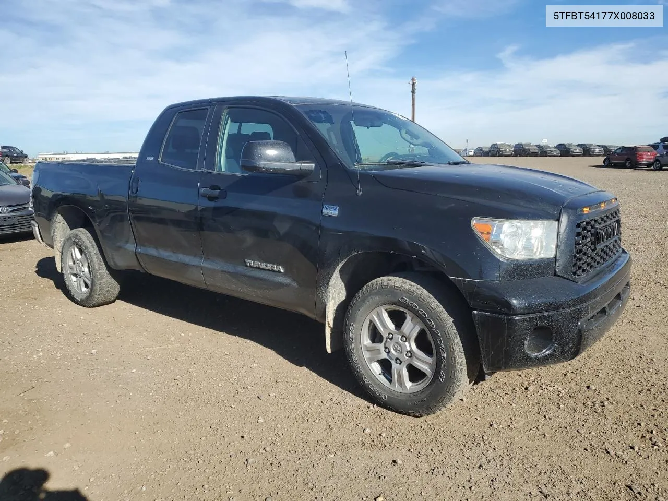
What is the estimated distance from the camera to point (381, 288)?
3199 millimetres

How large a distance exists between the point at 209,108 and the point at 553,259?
2.93m

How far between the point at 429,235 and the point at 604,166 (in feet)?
119

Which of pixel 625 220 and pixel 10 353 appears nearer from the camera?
pixel 10 353

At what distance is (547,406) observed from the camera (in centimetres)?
331

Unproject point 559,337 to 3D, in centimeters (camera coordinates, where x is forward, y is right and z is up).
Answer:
(285, 122, -47)

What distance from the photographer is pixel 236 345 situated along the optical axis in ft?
14.5

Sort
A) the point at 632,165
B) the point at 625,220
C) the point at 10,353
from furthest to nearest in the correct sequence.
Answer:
1. the point at 632,165
2. the point at 625,220
3. the point at 10,353

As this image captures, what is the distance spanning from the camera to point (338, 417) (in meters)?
3.28

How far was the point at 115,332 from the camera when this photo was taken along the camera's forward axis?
4.77 meters

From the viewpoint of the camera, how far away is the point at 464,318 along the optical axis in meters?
3.00

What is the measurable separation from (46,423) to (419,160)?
9.97 ft

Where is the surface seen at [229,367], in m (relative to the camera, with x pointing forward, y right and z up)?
(3.99, -0.79, -0.89)

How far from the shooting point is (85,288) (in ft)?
17.9

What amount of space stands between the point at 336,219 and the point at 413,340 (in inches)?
35.3

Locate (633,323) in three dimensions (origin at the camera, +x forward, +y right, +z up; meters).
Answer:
(4.56, 2.59, -0.63)

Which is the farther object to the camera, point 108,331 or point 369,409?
point 108,331

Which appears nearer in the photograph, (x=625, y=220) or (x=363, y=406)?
(x=363, y=406)

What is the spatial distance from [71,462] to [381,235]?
2110 millimetres

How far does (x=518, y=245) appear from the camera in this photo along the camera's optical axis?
2832 millimetres

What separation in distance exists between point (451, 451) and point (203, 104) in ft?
10.7

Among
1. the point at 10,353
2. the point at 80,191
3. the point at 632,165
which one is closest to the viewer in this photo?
the point at 10,353

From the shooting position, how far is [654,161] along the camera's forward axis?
99.2ft
